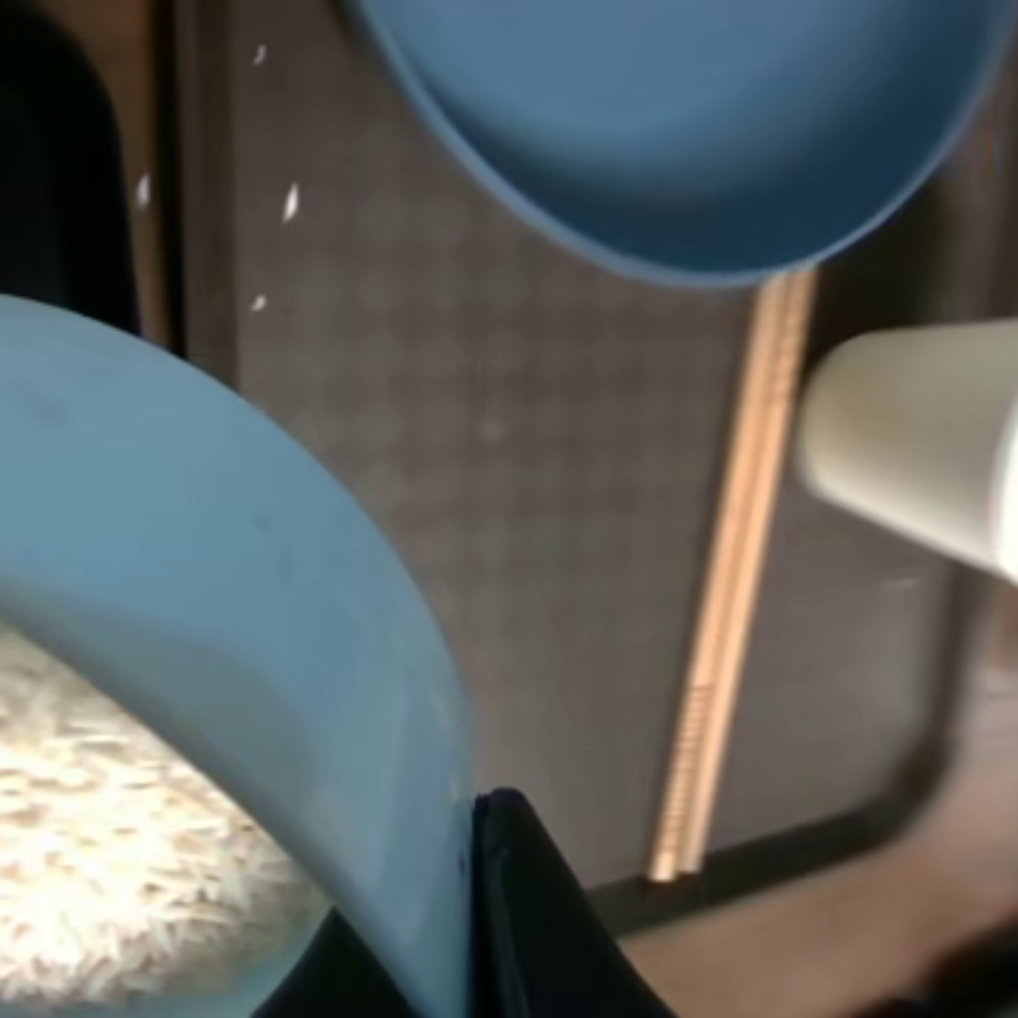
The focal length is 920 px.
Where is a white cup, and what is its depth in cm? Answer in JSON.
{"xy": [999, 434], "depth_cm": 23.0}
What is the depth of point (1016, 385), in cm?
23.0
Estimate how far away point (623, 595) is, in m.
0.293
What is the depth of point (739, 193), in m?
0.256
